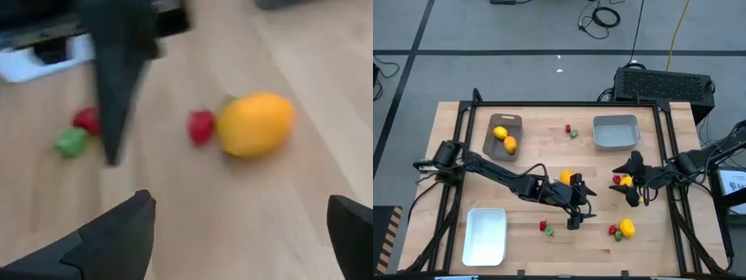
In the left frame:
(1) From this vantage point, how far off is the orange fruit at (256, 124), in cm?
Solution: 28.9cm.
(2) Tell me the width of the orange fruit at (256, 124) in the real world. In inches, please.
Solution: 3.0in.
